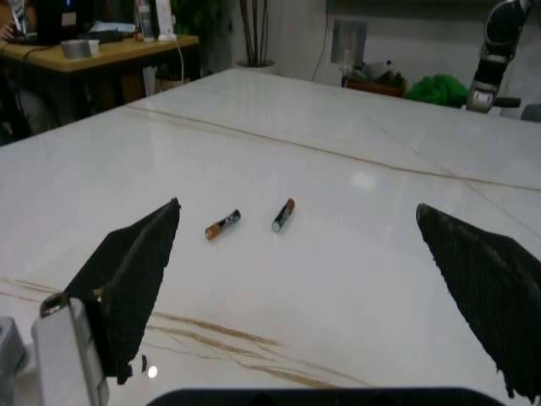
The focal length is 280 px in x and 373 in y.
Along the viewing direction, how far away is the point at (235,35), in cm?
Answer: 268.7 centimeters
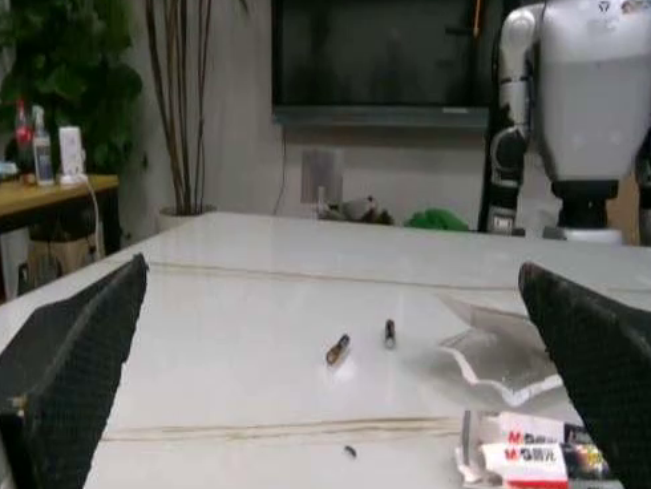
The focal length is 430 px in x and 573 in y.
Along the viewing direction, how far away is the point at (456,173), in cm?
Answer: 243.5 centimeters
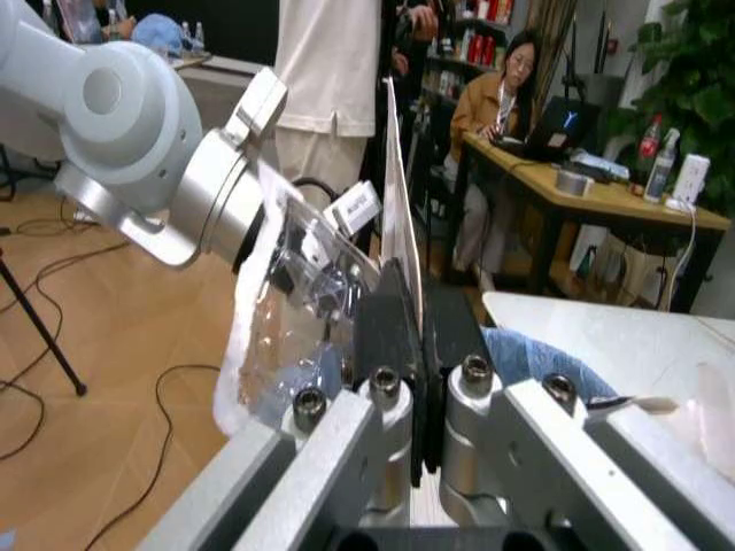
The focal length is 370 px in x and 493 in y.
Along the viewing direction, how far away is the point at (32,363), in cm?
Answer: 140.2 centimeters
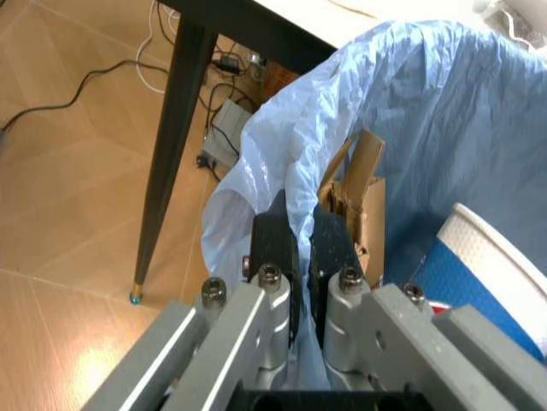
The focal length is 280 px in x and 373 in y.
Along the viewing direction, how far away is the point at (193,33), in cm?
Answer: 32.1 centimeters
